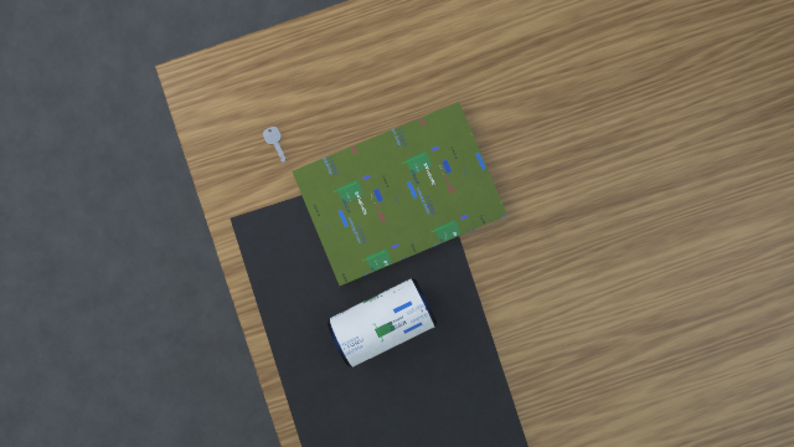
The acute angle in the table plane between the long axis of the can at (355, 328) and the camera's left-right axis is 26 degrees.
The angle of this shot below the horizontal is 87 degrees.
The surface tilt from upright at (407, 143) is 90 degrees.
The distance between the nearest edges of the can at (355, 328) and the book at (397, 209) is 1.2 inches.
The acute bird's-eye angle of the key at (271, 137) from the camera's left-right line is 66 degrees.
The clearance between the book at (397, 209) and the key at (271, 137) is 0.7 inches.
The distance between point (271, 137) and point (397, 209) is 7.4 inches.
